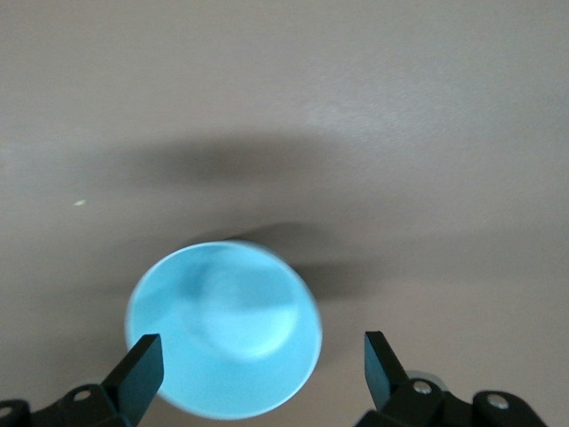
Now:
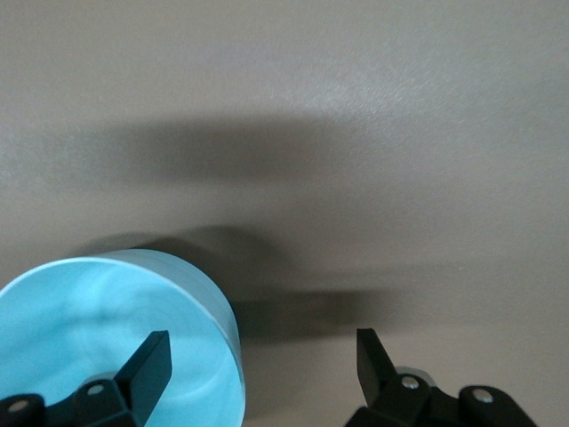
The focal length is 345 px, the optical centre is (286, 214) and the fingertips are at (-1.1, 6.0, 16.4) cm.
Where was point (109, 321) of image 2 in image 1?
[206, 296]
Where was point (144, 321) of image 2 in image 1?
[233, 295]
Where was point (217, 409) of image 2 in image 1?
[296, 351]
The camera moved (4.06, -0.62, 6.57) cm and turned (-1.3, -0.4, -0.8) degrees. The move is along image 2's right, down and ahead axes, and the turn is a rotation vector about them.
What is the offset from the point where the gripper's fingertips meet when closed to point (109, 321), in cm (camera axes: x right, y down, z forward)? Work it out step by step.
Same point in image 1: (206, 296)
Lens distortion: small
Corrected for the turn = (206, 296) rotated by (1.3, 0.4, 0.8) degrees = (208, 287)
Disparity in x = 208 - 109 = 99 px
Pixels from centre = 208 - 286 = -78 px
Depth = (focal length * move right - pixels from centre * move ahead) / disparity = (345 * 4.06 - (-78) * 6.57) / 99 = (1400.7 - (-512.46)) / 99 = 1913.16 / 99 = 19.3 cm
Right of the camera = (x - centre x) * depth / focal length = (109 - 286) * 19.3 / 345 = -9.9 cm
Down from the camera = (y - centre y) * depth / focal length = (321 - 214) * 19.3 / 345 = 6.0 cm
Offset = (right, down, depth) - fingertips = (-9.9, 6.0, 19.3) - (-1.1, 6.0, 16.4) = (-8.8, 0.0, 2.9) cm
Would closing now pinch that exact spot? no
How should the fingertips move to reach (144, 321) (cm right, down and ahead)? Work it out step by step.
Same point in image 1: (233, 295)
Lens distortion: small
Corrected for the turn = (233, 295) rotated by (1.3, 0.4, 0.8) degrees = (235, 286)
Disparity in x = 235 - 144 = 91 px
Pixels from centre = 235 - 286 = -51 px
Depth = (focal length * move right - pixels from centre * move ahead) / disparity = (345 * 4.06 - (-51) * 6.57) / 91 = (1400.7 - (-335.07)) / 91 = 1735.77 / 91 = 19.1 cm
Right of the camera = (x - centre x) * depth / focal length = (144 - 286) * 19.1 / 345 = -7.9 cm
Down from the camera = (y - centre y) * depth / focal length = (321 - 214) * 19.1 / 345 = 5.9 cm
Offset = (right, down, depth) - fingertips = (-7.9, 5.9, 19.1) - (-1.1, 6.0, 16.4) = (-6.8, -0.1, 2.7) cm
Would closing now pinch that exact spot? no
